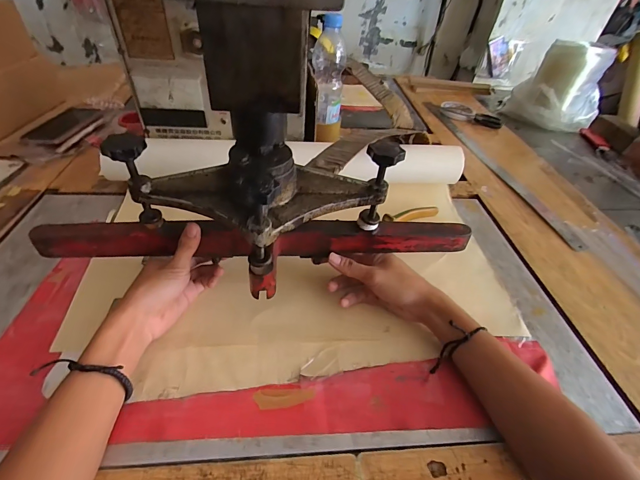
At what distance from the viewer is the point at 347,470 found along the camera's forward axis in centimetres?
30.0

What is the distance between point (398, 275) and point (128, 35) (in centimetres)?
47.4

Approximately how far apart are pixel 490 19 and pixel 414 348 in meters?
1.564

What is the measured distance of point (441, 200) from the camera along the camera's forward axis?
61.3cm

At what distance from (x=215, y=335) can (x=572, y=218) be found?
2.086 feet

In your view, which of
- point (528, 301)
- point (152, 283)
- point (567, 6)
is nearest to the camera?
point (152, 283)

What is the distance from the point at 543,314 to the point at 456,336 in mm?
171

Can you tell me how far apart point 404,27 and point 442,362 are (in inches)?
63.73

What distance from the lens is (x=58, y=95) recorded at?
2.692 feet

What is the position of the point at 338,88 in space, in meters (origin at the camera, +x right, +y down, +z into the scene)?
(0.037, -0.309, 0.689)

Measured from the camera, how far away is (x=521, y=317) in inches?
17.14

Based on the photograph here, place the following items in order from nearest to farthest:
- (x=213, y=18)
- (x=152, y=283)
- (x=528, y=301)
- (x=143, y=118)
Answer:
(x=213, y=18), (x=152, y=283), (x=528, y=301), (x=143, y=118)

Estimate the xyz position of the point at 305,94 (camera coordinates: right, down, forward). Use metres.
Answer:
(-0.023, -0.238, 0.553)

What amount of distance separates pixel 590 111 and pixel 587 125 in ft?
0.236

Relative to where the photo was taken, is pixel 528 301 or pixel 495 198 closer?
pixel 528 301

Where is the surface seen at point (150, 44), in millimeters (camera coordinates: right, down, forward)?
(-233, -268, 464)

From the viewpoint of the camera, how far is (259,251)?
12.57 inches

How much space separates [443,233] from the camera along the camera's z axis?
408mm

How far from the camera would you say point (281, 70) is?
251 mm

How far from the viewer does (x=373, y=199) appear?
354mm

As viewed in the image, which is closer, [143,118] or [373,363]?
[373,363]

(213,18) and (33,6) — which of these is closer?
(213,18)

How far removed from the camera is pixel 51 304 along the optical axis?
397 millimetres
